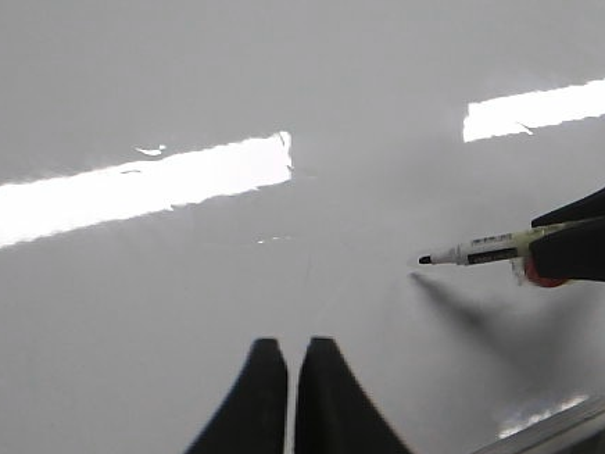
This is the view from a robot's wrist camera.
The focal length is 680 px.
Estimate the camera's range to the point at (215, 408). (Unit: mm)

The point at (215, 408) sits about 348 mm away.

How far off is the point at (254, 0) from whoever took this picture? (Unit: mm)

That's 457 mm.

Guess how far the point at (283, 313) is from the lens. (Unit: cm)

Close to 38 cm.

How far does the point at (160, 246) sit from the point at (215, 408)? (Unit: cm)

Estimated: 9 cm.

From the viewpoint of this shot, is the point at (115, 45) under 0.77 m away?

Yes

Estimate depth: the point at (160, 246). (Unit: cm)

It's 37 cm away.

